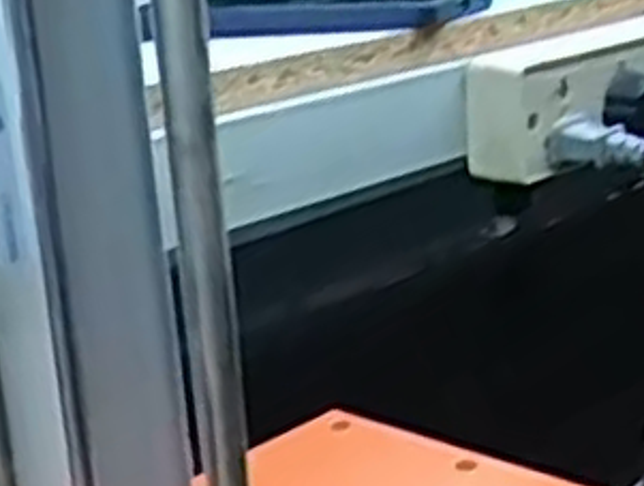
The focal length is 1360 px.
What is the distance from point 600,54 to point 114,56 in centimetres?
37.1

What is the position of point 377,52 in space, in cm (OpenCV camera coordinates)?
(2.2, -7.6, 53.9)

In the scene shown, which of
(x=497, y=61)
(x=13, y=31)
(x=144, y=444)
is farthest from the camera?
(x=497, y=61)

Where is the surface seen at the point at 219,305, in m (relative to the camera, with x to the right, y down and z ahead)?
(-0.019, 0.011, 0.251)

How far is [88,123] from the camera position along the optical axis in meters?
0.256

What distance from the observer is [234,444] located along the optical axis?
25.9 cm

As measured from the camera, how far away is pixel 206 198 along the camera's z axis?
24.6cm

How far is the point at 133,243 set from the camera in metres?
0.269

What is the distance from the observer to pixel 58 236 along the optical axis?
10.09 inches

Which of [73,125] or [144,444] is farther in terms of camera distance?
[144,444]

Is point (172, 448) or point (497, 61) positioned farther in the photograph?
point (497, 61)

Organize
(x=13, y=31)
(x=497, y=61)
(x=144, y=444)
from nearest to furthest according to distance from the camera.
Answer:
(x=13, y=31), (x=144, y=444), (x=497, y=61)

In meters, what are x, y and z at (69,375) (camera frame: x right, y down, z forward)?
(-0.048, 0.025, 0.263)

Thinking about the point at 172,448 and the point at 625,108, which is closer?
the point at 172,448

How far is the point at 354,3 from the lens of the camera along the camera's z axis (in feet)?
1.865

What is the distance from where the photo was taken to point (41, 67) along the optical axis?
0.248 m

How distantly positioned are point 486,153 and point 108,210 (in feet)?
1.050

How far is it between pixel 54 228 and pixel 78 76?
1.11 inches

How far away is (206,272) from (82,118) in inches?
1.45

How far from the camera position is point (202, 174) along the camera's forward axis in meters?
0.245

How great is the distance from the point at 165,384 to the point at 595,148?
0.317 meters
